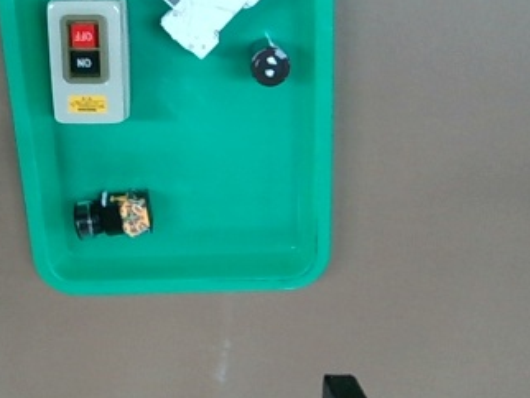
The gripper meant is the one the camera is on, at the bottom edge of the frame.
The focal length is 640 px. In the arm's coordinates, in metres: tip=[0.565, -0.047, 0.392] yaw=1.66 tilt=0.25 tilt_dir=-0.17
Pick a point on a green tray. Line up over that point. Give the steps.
Green tray: at (229, 153)
Going straight down, the gripper lands at: (195, 69)
Gap right in the image ~ 0.029 m
Gap up in the image ~ -0.075 m
Image right, in the arm's axes = (cos(yaw), sin(yaw)) = (cos(1.66), sin(1.66)) = (-0.089, 0.996)
Image up, in the arm's axes = (-sin(yaw), cos(yaw)) = (-0.996, -0.089)
Move = gap right * image right + gap up * image up = 0.029 * (-0.089, 0.996) + (-0.075) * (-0.996, -0.089) = (0.072, 0.036) m
Target = tip + move = (0.565, -0.047) + (0.072, 0.036) = (0.637, -0.011) m
Length of the move = sqrt(0.072**2 + 0.036**2) = 0.080 m
Lined up already (within 0.02 m)? 0.080 >= 0.02, so no
